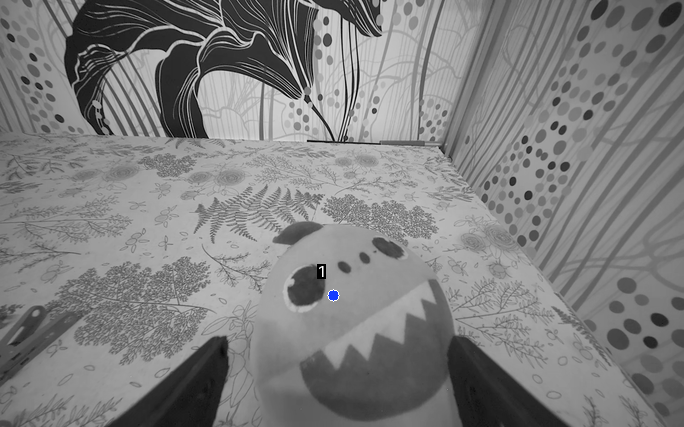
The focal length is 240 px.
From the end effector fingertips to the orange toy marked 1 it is 1 in.
